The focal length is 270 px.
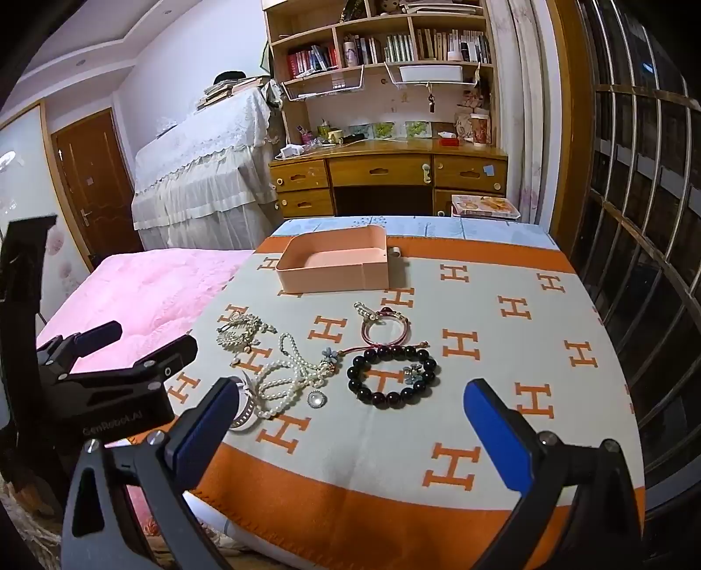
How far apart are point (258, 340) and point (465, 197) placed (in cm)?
93.4

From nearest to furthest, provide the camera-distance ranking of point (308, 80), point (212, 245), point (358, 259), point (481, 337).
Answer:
point (481, 337) → point (358, 259) → point (308, 80) → point (212, 245)

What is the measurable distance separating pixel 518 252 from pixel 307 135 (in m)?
1.491

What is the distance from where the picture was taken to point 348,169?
116.9 cm

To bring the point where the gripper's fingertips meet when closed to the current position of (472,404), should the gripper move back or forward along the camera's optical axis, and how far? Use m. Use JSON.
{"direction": "back", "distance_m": 0.031}

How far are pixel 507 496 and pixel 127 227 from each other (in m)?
3.186

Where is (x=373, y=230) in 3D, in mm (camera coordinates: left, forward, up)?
(-39, 479, 131)

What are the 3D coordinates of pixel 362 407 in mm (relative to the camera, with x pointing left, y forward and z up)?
(-11, 263, -109)

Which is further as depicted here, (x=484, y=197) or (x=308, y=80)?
(x=308, y=80)

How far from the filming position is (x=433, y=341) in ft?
1.036

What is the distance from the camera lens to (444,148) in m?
1.022

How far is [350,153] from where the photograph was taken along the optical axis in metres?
1.112

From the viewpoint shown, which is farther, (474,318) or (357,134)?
(357,134)

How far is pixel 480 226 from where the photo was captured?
1.737 ft

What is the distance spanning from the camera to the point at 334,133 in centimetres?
139.2

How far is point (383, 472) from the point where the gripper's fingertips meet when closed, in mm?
143

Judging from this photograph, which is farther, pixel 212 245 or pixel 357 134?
pixel 212 245

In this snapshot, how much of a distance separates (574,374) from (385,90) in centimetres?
170.5

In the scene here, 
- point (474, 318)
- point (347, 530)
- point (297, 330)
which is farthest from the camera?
point (297, 330)

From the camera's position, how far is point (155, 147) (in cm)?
146.6

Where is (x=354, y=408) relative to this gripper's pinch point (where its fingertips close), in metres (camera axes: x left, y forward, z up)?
(-0.002, 0.135, -0.074)

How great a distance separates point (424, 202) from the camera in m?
1.285

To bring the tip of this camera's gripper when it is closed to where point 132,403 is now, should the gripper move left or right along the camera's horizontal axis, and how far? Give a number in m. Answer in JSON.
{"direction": "left", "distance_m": 0.105}

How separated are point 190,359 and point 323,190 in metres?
1.282

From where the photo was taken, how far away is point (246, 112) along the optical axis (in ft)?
3.797

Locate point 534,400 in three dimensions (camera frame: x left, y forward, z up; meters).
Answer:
(-0.197, 0.226, -0.105)

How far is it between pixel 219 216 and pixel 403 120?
1276mm
